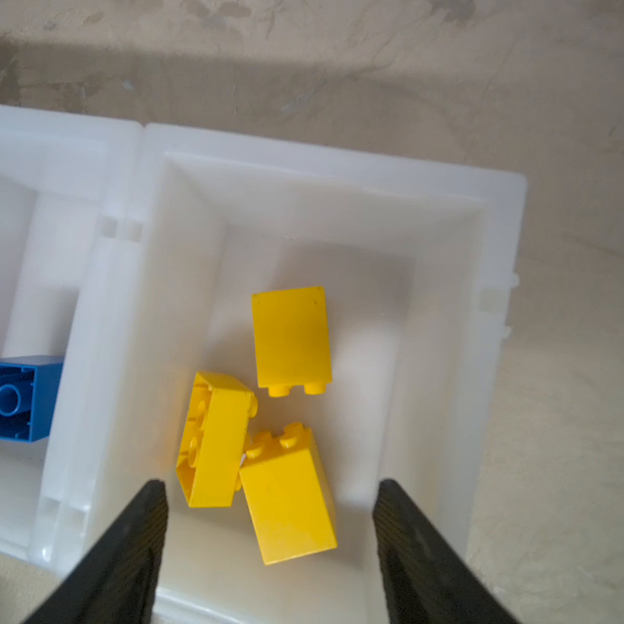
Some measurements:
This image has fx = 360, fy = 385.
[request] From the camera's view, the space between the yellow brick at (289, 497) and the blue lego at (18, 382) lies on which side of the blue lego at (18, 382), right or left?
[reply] right
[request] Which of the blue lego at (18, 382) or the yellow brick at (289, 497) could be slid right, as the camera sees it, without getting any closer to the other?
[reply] the yellow brick
